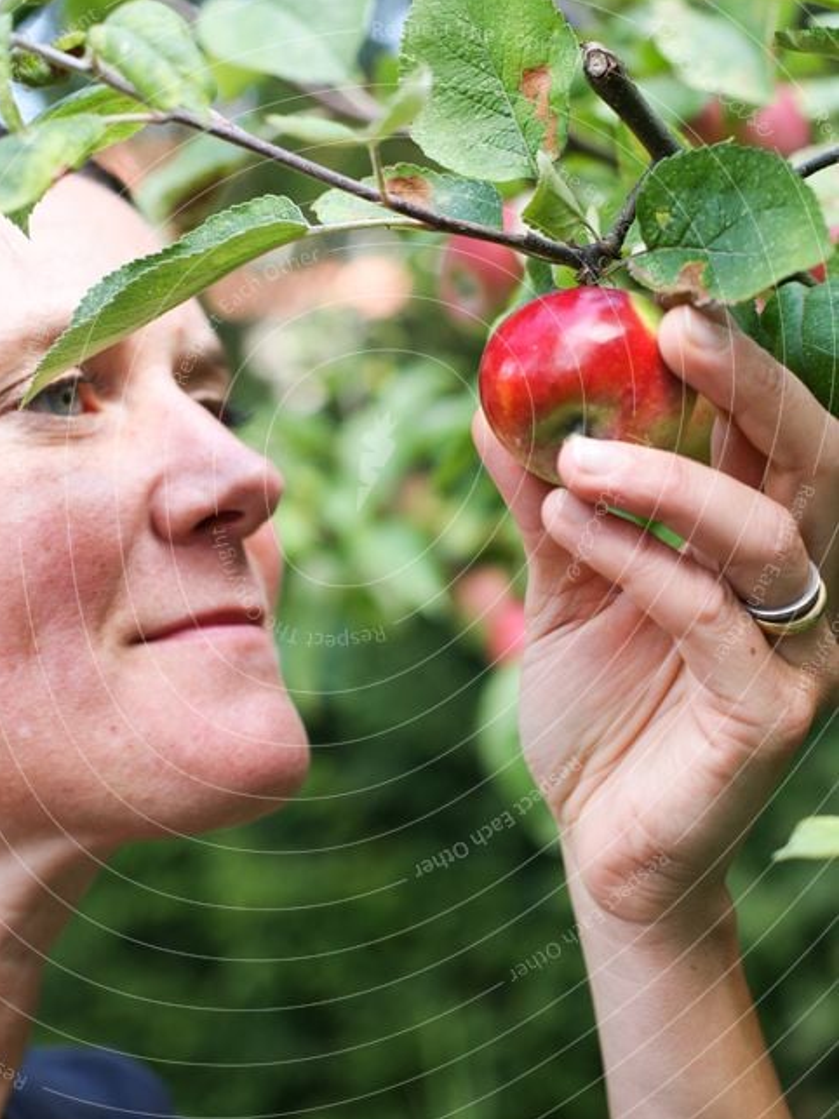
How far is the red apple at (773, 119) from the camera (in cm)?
85.8
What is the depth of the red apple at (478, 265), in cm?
95.2
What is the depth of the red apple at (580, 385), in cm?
46.9
